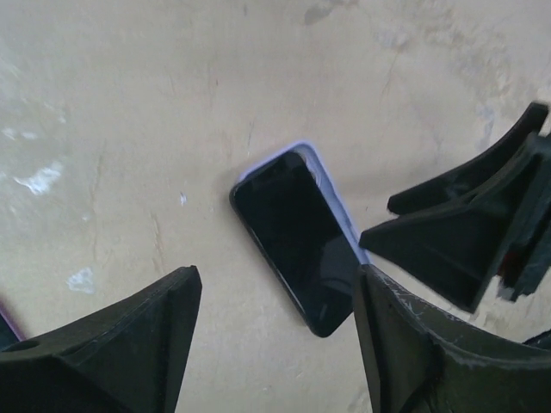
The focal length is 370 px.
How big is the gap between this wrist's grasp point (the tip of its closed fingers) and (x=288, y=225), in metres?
0.148

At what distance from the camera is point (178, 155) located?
0.896 feet

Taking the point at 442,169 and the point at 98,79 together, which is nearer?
the point at 98,79

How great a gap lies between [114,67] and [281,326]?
0.231 m

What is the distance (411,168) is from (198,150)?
21.1 cm

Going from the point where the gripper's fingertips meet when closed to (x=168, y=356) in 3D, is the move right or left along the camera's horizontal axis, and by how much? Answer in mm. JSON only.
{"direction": "left", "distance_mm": 33}

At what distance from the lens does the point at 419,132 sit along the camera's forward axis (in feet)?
1.204

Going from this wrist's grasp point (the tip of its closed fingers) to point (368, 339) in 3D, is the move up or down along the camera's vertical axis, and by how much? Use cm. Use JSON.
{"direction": "down", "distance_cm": 1.8}

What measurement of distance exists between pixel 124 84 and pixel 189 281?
0.183 meters

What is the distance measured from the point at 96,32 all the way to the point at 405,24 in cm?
27.6

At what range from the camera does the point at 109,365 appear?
76 mm

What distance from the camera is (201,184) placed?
280mm

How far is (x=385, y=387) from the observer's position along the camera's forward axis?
100mm

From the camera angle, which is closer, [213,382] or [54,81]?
[54,81]

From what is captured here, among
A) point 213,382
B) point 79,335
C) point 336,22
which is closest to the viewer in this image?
point 79,335

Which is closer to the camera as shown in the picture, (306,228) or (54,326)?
(54,326)

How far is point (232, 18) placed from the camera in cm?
28.9

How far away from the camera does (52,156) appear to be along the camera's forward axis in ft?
0.795

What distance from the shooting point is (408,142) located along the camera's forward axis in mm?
361

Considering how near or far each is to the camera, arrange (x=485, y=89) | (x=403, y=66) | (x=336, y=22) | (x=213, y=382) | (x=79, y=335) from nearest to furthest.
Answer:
(x=79, y=335) < (x=213, y=382) < (x=336, y=22) < (x=403, y=66) < (x=485, y=89)

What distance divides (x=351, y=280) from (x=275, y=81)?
0.181m

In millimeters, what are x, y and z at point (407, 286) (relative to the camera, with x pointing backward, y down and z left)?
(-364, 80, -133)

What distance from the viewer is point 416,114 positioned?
14.35 inches

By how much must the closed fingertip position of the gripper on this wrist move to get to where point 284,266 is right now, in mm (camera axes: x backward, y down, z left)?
(-146, 21, -7)

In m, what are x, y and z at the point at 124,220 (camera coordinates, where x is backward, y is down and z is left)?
(-0.259, 0.010, 0.103)

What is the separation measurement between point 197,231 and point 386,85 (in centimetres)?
22.4

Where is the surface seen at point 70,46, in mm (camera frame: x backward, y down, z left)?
(-246, -104, 132)
